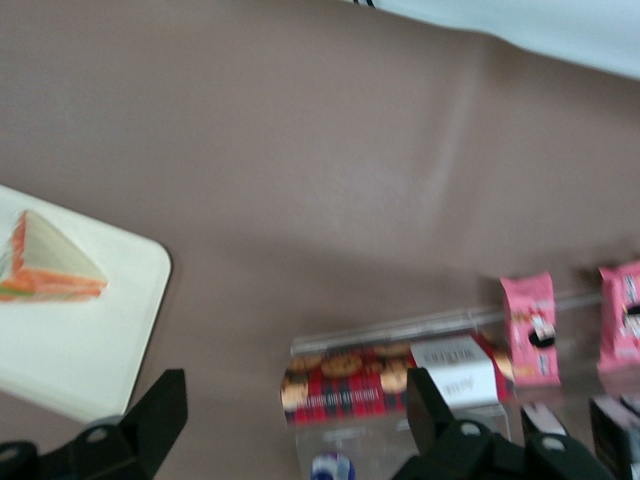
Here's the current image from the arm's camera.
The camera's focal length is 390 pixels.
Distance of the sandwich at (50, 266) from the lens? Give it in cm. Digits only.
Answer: 46.0
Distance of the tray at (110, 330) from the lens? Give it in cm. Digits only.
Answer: 52.7
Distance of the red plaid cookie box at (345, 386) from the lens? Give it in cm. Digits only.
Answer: 39.4
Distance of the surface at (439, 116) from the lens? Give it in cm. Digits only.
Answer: 48.5
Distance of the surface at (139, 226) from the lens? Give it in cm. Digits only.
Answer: 51.9
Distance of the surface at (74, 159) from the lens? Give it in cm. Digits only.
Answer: 52.1
